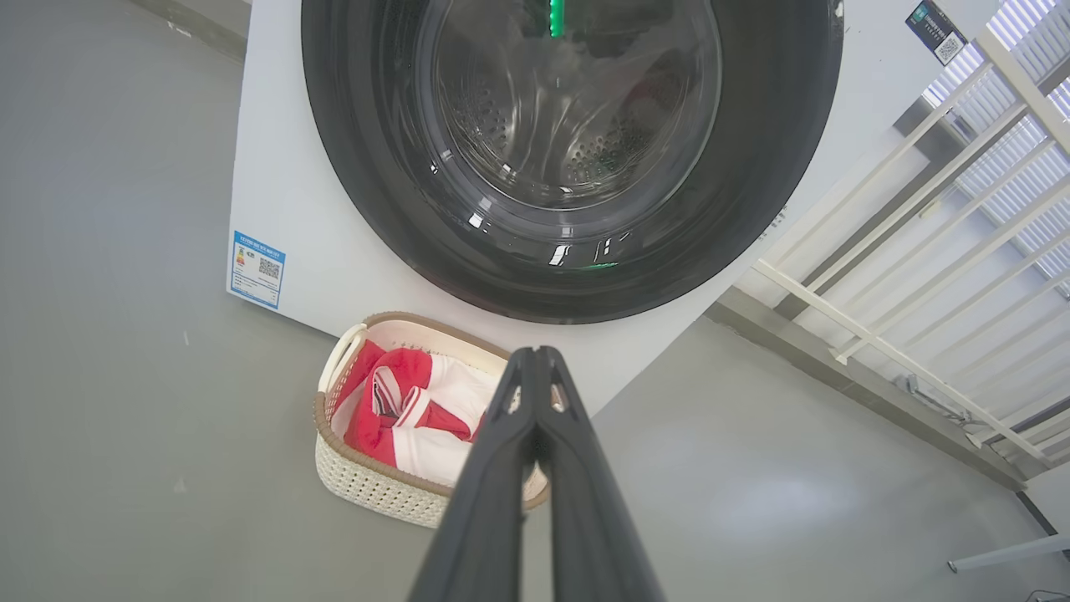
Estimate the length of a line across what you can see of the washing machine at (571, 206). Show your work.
Physical size ≈ 69.4 cm
Edge pixels: (231, 206), (809, 206)
Size in pixels = 809 - 231 = 578 px
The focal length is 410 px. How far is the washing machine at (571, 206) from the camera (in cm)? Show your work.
Depth = focal length · physical size / size in pixels = 410 · 69.4 / 578 = 49.2 cm
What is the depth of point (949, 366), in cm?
182.9
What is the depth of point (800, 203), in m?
0.46
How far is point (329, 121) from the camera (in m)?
0.40
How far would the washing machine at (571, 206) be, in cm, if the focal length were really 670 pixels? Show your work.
Depth = focal length · physical size / size in pixels = 670 · 69.4 / 578 = 80.4 cm
